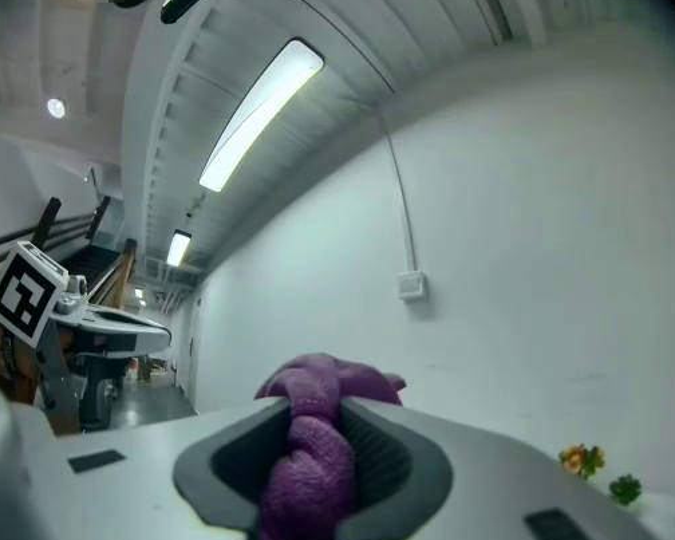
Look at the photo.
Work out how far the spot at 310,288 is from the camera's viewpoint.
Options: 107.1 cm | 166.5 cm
107.1 cm
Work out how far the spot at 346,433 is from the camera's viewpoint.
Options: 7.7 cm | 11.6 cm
7.7 cm
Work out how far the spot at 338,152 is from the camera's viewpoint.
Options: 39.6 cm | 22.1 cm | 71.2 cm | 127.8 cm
127.8 cm
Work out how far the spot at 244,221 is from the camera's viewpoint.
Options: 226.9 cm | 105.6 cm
226.9 cm
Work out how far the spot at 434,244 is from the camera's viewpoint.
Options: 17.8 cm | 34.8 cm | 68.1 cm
68.1 cm
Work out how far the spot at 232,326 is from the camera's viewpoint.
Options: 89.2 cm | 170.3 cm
170.3 cm
